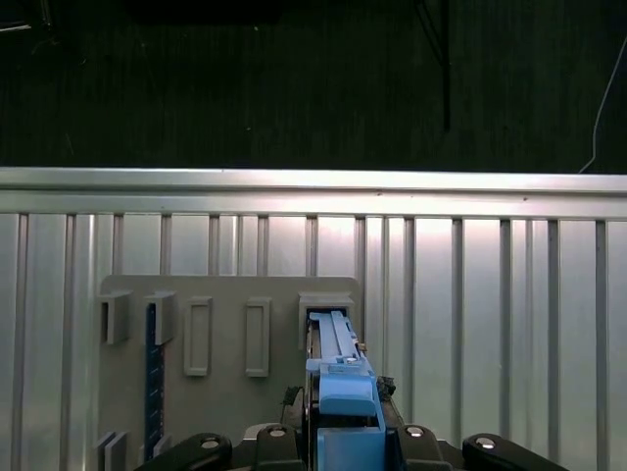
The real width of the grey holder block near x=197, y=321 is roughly 2.0 centimeters.
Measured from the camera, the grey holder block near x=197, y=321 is 29.9 centimeters away.
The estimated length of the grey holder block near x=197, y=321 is 6.0 centimeters.
